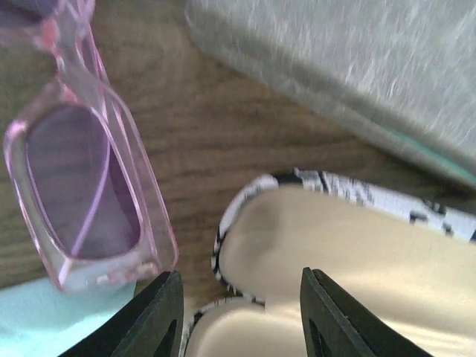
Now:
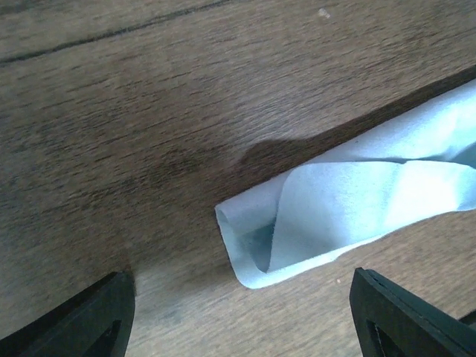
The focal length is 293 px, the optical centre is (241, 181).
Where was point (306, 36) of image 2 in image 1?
out of view
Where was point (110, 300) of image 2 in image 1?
on the gripper
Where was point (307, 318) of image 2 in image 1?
out of view
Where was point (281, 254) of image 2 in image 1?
out of view
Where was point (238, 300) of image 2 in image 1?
out of view
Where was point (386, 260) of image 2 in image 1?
out of view
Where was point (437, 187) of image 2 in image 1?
out of view
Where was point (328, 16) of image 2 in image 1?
out of view
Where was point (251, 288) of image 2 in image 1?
out of view
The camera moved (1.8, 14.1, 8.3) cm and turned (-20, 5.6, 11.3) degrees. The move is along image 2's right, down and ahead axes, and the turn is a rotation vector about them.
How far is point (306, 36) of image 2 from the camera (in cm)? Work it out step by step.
In image 1: out of view, so can't triangulate
Depth by eye ~ 9.2 cm
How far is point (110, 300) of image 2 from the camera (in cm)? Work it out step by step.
In image 1: it moves with the camera, so can't triangulate
Depth by eye ~ 7.9 cm
